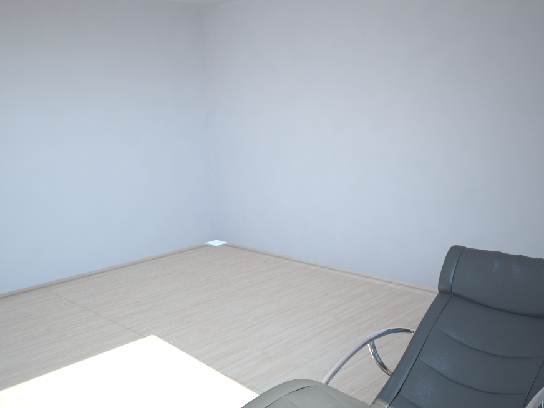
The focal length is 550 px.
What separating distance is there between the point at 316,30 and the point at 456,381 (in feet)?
13.2

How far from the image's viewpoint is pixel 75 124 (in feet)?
18.7

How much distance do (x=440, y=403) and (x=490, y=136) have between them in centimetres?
270

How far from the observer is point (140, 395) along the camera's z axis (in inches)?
135

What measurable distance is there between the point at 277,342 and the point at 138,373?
40.2 inches

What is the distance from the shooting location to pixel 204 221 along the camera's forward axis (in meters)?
7.06

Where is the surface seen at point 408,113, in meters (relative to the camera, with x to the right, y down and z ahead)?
(1.24, -0.81, 5.00)

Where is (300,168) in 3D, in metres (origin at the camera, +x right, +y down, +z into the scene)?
(0.31, -0.39, 6.01)

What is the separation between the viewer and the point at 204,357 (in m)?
3.91

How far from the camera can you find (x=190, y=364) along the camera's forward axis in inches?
150

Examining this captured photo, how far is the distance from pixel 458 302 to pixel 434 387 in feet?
1.67

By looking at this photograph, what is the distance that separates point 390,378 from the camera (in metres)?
2.63

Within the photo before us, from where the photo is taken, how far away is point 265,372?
3661 millimetres

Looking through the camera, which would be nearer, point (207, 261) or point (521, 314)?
point (521, 314)

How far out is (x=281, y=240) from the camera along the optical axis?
6.39m

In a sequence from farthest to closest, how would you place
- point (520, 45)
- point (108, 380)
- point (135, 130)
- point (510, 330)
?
point (135, 130) → point (520, 45) → point (108, 380) → point (510, 330)

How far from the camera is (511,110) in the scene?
14.3ft

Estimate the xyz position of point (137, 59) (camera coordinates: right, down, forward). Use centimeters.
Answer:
(-149, -160, 614)

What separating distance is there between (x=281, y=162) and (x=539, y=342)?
4.04 meters

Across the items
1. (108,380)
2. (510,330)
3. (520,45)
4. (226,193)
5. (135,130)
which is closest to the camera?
(510,330)

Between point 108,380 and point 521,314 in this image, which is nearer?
point 521,314

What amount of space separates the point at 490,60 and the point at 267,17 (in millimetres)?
2564

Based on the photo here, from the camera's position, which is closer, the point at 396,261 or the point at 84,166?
the point at 396,261
